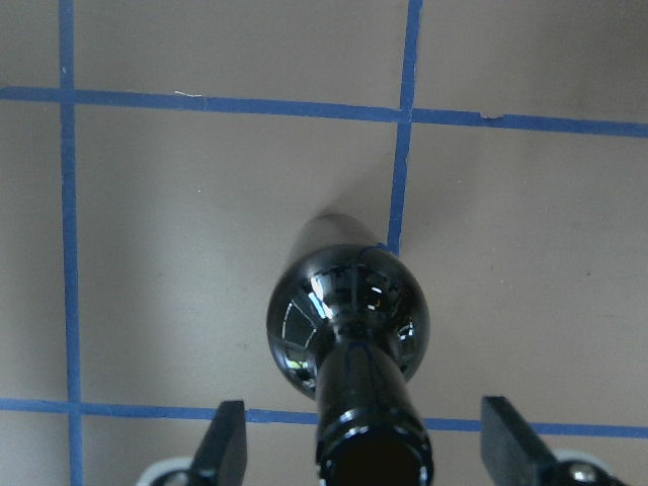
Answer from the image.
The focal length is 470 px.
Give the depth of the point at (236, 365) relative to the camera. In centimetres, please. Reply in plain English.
In camera coordinates, the point at (236, 365) has a depth of 36.7 cm.
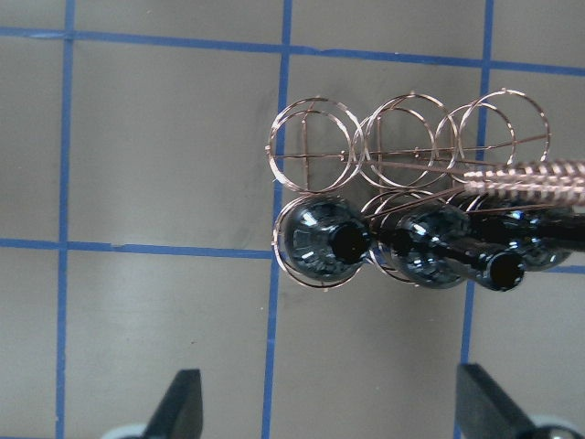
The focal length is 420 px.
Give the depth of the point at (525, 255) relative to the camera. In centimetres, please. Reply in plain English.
In camera coordinates, the point at (525, 255) has a depth of 34.0 cm.
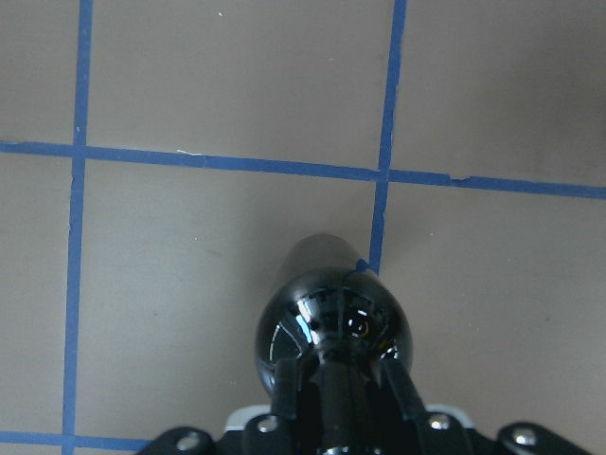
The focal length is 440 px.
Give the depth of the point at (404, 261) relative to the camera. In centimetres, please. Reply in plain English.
In camera coordinates, the point at (404, 261) has a depth of 36.1 cm.
